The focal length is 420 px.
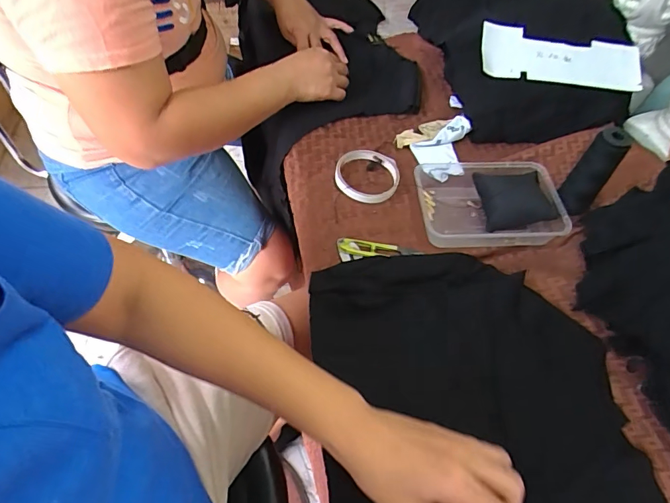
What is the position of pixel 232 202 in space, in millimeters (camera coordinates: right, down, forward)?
(-176, -85, 728)

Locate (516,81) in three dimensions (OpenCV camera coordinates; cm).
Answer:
(26.8, -25.2, 62.9)

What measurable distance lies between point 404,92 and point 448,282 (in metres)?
0.38

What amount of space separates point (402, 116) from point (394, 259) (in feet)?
0.87

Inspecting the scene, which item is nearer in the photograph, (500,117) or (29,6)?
(29,6)

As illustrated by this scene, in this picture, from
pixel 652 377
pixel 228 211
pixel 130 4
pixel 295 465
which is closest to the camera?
pixel 652 377

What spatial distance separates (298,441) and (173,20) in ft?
2.86

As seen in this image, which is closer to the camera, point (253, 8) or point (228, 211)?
point (228, 211)

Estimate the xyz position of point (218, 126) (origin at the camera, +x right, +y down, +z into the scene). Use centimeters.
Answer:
(-15.2, -16.4, 55.6)

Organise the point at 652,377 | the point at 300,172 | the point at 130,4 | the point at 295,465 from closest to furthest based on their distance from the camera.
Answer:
the point at 652,377 → the point at 130,4 → the point at 300,172 → the point at 295,465

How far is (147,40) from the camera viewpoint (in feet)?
1.53

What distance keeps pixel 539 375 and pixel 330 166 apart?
35.2cm

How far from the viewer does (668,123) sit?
68.1cm

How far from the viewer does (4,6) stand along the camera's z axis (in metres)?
0.44

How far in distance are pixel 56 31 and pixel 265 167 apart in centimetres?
46.7

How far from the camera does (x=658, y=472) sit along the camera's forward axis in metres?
0.41

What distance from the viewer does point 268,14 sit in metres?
0.80

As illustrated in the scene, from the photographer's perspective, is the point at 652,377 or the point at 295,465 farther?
the point at 295,465

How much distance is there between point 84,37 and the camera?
1.455 ft

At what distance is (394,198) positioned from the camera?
1.822 ft

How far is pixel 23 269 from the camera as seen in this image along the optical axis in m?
0.25

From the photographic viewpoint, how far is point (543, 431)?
1.319ft

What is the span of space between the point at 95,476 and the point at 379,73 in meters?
0.70
